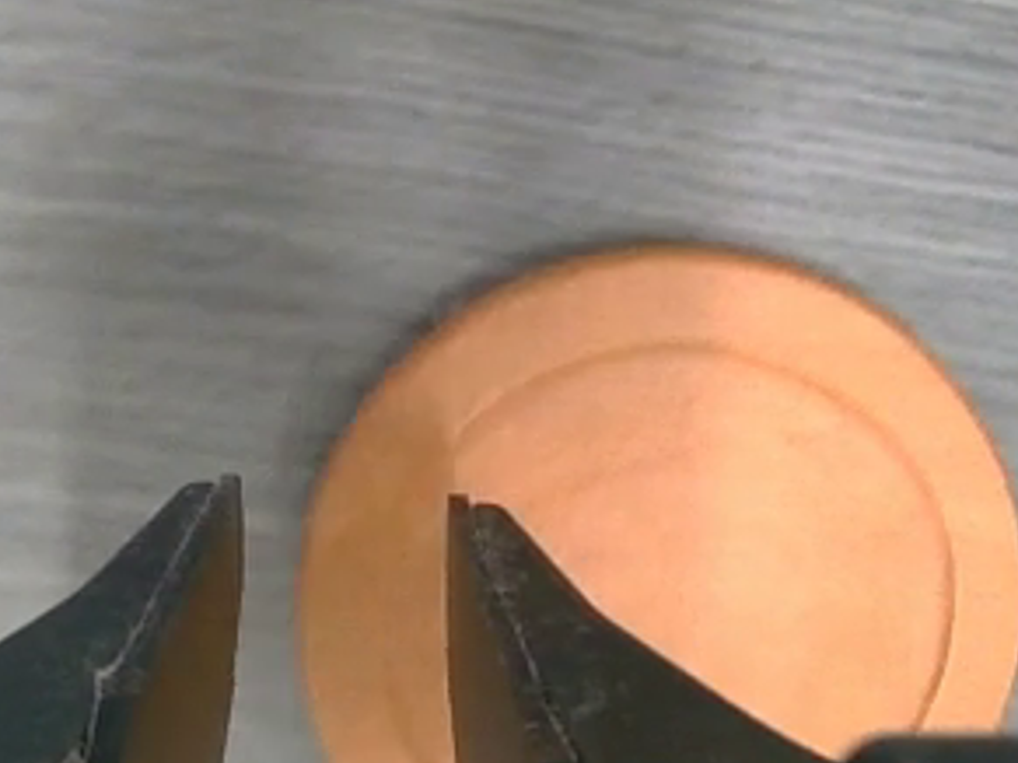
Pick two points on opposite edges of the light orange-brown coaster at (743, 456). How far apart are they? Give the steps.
Actual size ≈ 8.5 cm
Opposite edges: (306, 646), (982, 427)
Size in pixels = sqrt((982 - 306)^2 + (646 - 427)^2) = 711 px
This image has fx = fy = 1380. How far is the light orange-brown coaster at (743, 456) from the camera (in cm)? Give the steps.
Distance from the camera = focal length * actual size / size in pixels = 1380 * 8.5 / 711 = 16.5 cm
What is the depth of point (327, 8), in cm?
15.9
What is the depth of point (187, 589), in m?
0.11
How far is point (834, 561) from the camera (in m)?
0.17
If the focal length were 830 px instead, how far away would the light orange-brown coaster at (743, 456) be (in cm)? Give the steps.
Distance from the camera = focal length * actual size / size in pixels = 830 * 8.5 / 711 = 9.9 cm
